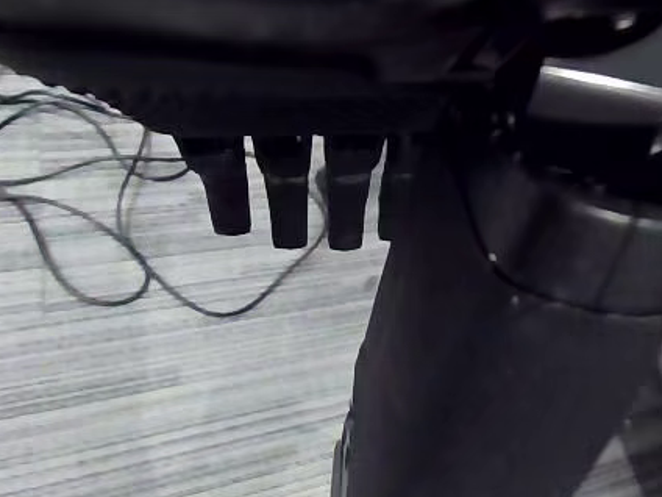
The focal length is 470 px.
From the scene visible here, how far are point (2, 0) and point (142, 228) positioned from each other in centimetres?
64.7

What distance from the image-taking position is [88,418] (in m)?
0.536

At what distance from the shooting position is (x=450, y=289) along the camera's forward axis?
6.6cm

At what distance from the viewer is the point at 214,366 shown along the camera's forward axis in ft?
1.933

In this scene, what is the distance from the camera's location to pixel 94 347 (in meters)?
0.576

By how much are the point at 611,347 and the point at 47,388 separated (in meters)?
0.616

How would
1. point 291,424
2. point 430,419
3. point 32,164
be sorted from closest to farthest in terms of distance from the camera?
point 430,419 → point 291,424 → point 32,164

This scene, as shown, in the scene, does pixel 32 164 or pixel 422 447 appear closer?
pixel 422 447

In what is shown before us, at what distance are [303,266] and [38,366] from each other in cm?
33.7

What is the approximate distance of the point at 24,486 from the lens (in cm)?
49.6

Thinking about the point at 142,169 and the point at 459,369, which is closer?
the point at 459,369

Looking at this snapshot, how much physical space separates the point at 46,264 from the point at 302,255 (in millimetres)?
321

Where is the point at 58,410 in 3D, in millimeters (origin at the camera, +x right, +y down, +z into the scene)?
(-300, 180, 536)

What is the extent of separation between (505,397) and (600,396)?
0.015 meters

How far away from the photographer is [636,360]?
0.212 ft

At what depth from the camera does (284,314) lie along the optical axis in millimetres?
638

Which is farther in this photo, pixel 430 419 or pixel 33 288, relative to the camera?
pixel 33 288

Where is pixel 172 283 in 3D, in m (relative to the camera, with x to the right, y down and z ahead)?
(-0.205, 0.047, 0.631)

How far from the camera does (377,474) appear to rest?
0.307 ft

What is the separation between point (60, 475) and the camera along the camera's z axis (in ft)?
1.660

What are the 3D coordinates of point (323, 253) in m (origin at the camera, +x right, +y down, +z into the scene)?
(-0.009, 0.009, 0.697)

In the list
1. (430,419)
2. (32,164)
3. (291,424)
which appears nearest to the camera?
(430,419)

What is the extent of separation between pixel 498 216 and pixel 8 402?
2.053 feet
